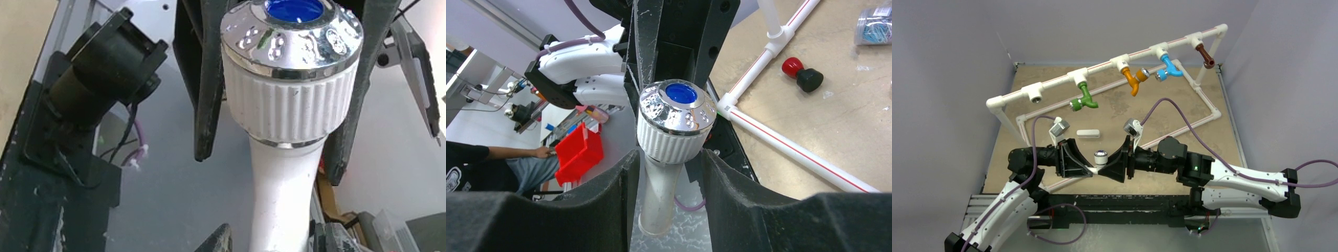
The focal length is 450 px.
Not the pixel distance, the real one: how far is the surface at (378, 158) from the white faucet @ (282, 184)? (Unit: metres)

3.035

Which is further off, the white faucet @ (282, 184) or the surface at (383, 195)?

surface at (383, 195)

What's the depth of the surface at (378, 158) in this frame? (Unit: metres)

2.969

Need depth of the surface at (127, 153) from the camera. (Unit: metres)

0.609

